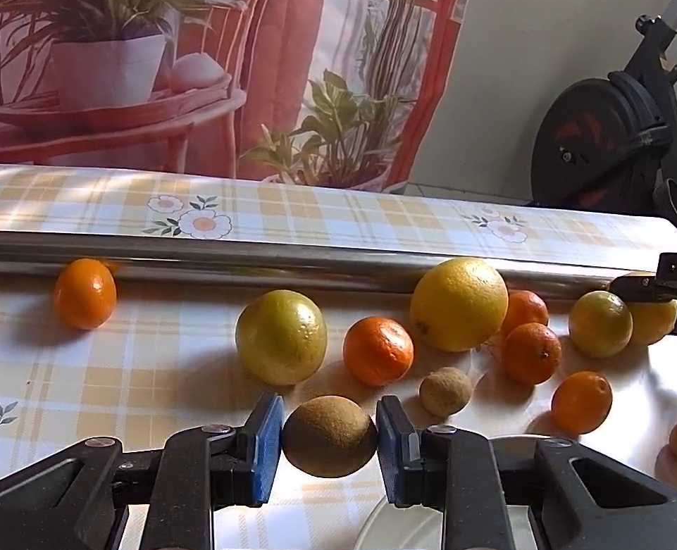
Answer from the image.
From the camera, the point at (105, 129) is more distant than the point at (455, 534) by 50cm.
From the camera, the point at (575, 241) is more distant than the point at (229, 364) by 21cm.
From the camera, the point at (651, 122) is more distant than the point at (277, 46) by 34cm.
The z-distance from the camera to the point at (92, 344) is 26cm.
